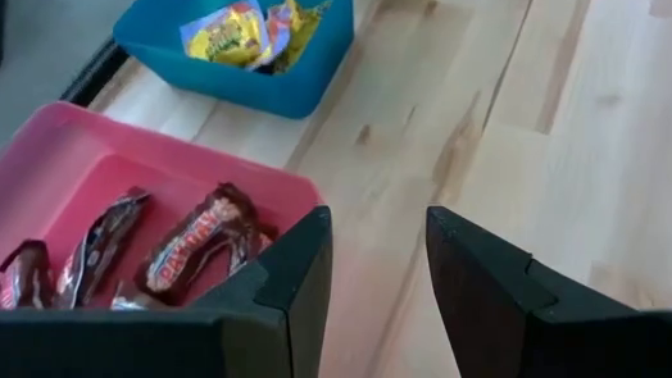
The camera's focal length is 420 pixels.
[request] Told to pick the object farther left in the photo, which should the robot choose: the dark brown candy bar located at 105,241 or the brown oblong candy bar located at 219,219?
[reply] The dark brown candy bar.
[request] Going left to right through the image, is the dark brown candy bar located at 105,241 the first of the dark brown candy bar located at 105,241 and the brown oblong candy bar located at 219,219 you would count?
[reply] Yes.
